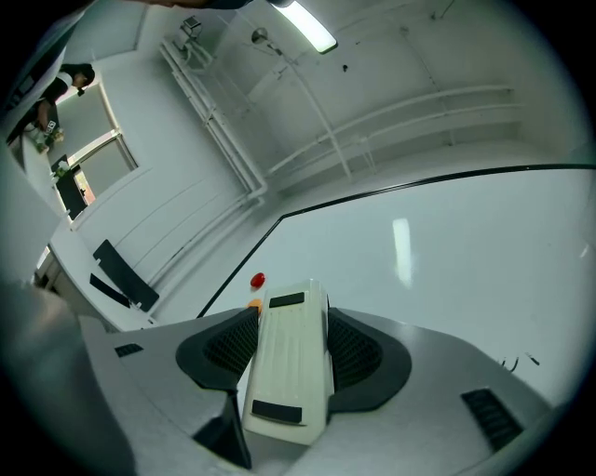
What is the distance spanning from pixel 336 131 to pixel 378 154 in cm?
63.0

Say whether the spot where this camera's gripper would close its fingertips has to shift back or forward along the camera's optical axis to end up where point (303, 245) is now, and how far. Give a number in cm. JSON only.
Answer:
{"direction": "forward", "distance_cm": 15.0}

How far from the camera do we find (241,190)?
204.7 centimetres

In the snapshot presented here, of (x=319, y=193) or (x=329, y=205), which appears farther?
(x=319, y=193)

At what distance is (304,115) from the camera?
1666mm

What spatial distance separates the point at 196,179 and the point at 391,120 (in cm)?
255.0

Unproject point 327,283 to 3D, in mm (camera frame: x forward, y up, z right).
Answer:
(162, -55, 38)

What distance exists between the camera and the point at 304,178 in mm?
2158

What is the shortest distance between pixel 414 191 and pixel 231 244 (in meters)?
1.994

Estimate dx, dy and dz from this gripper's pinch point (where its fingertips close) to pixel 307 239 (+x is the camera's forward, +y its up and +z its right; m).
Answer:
(0.159, 0.049, 0.030)

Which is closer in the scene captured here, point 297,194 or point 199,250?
point 199,250

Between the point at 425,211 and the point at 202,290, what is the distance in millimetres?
1716

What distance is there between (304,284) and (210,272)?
6.145 feet

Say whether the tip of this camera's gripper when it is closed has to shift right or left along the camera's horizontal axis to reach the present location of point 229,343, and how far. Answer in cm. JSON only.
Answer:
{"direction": "left", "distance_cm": 2.9}

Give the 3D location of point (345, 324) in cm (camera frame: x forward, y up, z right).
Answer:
(7.2, -5.1, 2.9)

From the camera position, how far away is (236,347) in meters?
0.066

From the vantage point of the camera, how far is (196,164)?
5.076 feet

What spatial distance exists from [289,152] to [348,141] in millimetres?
1092

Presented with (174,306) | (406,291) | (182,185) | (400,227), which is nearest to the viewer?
(406,291)

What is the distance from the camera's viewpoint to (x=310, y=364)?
0.064 m

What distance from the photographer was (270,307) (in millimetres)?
101

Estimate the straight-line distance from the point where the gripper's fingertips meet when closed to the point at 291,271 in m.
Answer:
0.111

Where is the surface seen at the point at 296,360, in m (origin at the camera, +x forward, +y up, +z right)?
(0.068, -0.073, 0.001)

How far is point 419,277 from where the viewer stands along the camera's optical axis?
104 millimetres

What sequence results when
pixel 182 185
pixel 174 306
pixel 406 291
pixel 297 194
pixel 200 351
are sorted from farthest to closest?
1. pixel 297 194
2. pixel 182 185
3. pixel 174 306
4. pixel 406 291
5. pixel 200 351

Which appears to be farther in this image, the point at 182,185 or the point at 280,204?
the point at 280,204

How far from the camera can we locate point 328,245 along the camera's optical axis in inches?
8.57
